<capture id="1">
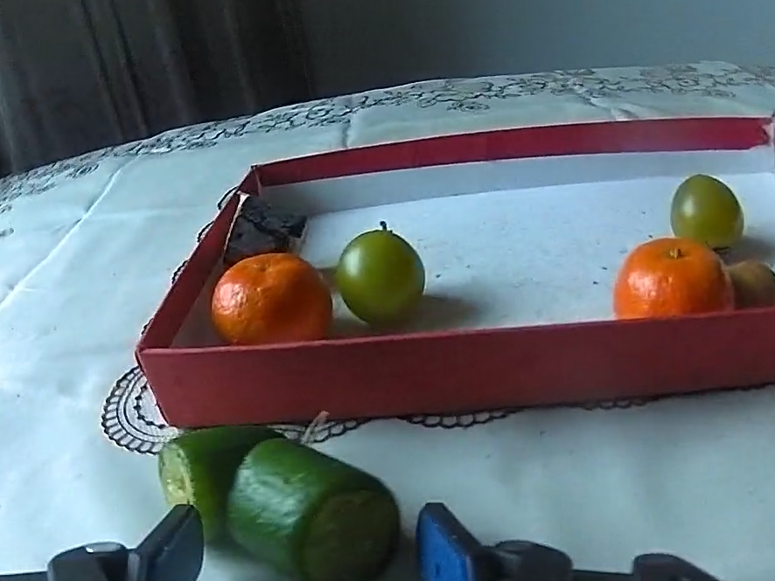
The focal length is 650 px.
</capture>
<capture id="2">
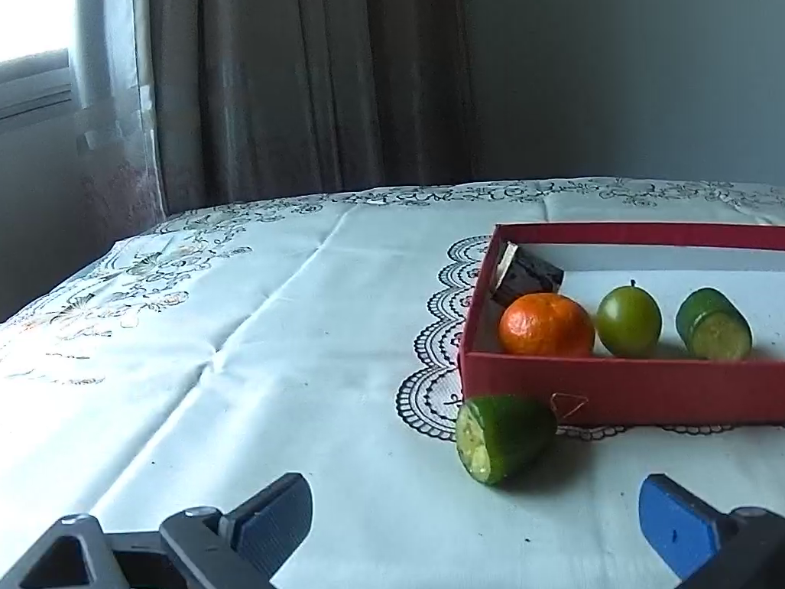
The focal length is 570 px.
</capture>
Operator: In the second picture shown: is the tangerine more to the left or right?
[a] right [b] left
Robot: [a]
